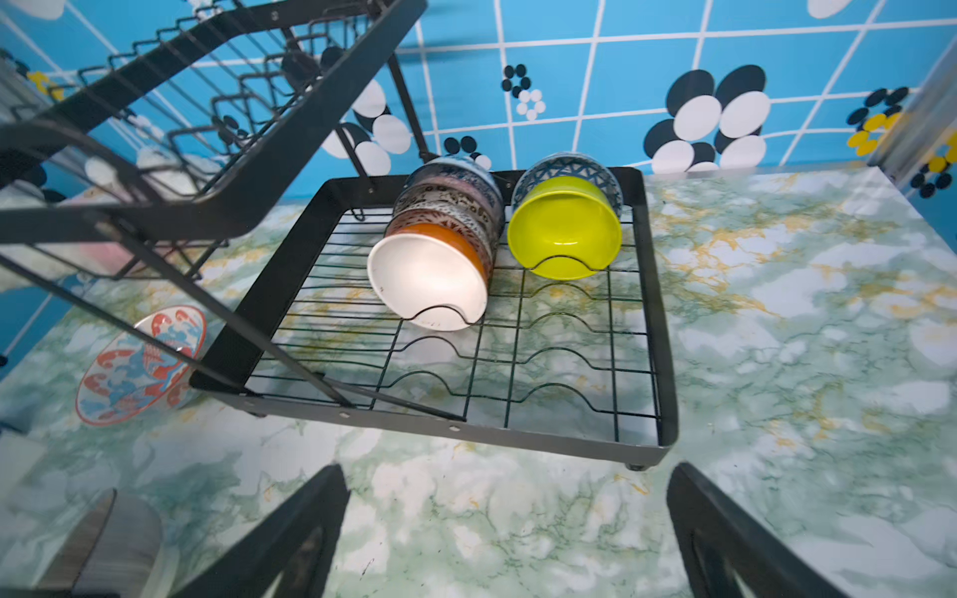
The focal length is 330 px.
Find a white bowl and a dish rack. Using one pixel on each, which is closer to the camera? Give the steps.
White bowl: at (420, 275), depth ≈ 36.4 cm
Dish rack: at (556, 378), depth ≈ 32.1 cm
Depths: 32.1 < 36.4
Answer: dish rack
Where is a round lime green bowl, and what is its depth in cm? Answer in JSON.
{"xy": [563, 227], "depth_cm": 37.3}
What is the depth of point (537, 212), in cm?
35.8
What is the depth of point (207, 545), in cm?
27.9
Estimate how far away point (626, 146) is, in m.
0.475
